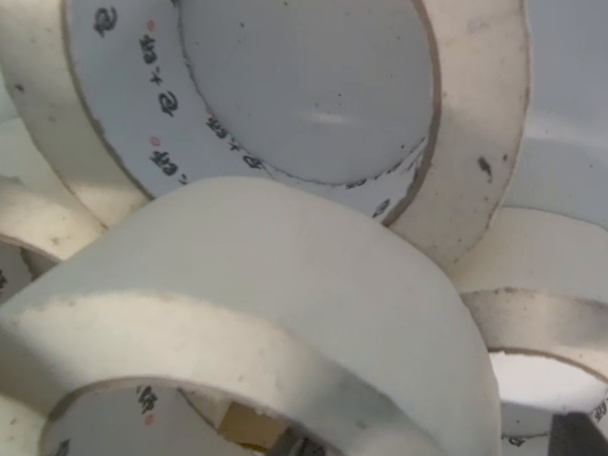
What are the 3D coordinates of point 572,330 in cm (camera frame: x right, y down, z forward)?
(6.2, 2.3, 9.5)

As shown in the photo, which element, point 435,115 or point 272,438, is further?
point 272,438

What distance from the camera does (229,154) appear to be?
14.4cm

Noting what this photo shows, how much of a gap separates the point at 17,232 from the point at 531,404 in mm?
166

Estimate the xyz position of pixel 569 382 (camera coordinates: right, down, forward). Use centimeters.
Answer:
(9.2, 5.1, 14.3)

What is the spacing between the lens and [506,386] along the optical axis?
6.04 inches

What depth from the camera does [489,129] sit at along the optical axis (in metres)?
0.084

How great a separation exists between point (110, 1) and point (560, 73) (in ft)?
0.354

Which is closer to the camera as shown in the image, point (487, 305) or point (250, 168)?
point (487, 305)

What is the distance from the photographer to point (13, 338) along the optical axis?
9.3cm

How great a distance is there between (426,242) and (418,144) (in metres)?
0.036

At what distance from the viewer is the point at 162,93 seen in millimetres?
134

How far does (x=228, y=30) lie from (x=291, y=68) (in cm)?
1.9

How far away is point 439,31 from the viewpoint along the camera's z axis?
7.9 centimetres

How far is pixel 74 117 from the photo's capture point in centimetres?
12.0

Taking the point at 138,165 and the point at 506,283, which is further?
the point at 138,165

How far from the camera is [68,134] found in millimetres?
123
